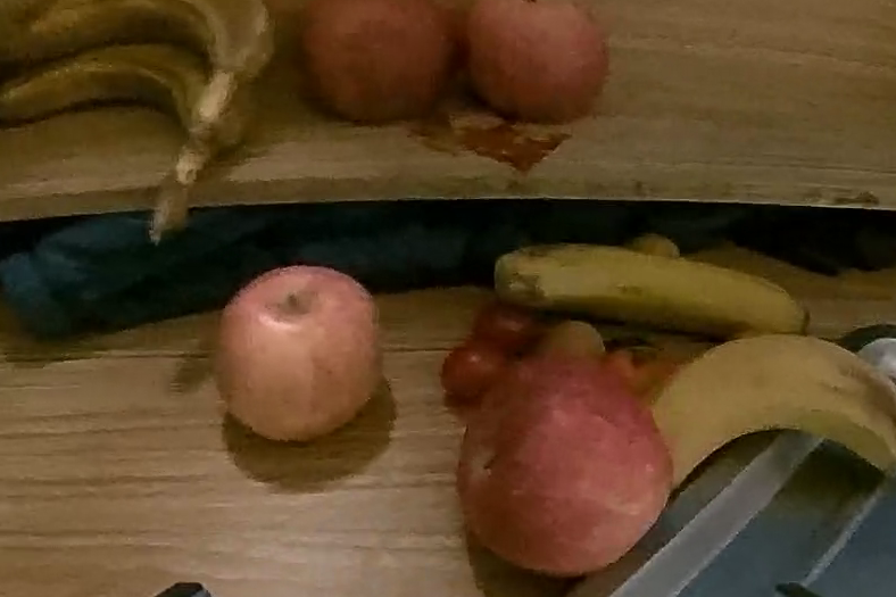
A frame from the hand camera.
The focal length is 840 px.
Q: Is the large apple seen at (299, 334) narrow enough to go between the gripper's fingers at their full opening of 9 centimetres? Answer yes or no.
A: Yes
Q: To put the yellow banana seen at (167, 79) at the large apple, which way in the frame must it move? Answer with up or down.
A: Down
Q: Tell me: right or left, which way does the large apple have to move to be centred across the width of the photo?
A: Right
